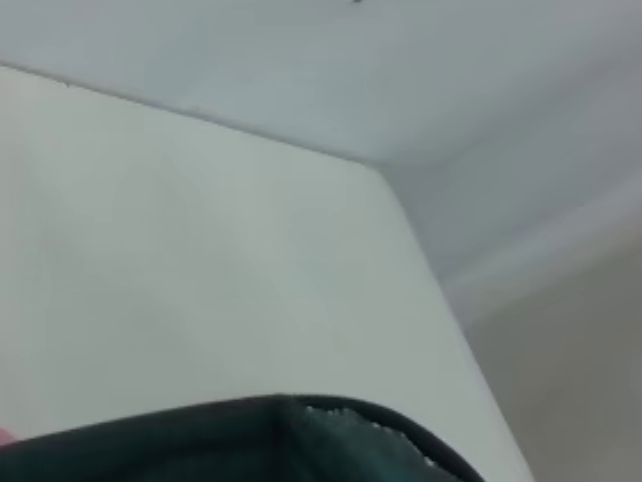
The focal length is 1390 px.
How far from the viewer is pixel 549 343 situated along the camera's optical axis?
5.178ft

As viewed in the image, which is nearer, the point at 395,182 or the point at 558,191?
the point at 395,182

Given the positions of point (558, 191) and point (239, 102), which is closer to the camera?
point (239, 102)

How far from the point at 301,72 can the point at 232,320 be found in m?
0.144

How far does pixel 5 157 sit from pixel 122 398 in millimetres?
104

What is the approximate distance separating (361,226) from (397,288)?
0.044m

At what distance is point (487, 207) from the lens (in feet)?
3.774

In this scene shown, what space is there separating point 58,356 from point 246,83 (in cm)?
23.1

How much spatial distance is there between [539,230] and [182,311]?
29.69 inches

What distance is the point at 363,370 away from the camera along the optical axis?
744 millimetres

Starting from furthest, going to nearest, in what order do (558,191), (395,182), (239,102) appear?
(558,191) → (395,182) → (239,102)

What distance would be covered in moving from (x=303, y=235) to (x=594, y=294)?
2.795 ft

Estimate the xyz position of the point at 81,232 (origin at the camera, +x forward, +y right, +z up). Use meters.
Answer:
(0.561, -0.097, 0.004)

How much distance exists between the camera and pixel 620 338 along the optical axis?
60.84 inches

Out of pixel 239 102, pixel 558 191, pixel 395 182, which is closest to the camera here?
pixel 239 102

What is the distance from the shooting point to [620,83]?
38.09 inches

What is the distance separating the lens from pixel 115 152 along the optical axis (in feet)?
2.023

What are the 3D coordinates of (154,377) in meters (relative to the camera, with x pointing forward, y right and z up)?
(0.559, -0.067, -0.055)

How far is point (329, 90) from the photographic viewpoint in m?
0.755

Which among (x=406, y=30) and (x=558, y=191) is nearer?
(x=406, y=30)

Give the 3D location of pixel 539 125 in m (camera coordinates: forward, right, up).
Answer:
(0.989, 0.150, 0.079)

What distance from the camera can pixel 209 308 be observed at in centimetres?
62.7

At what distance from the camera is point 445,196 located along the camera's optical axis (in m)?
1.067
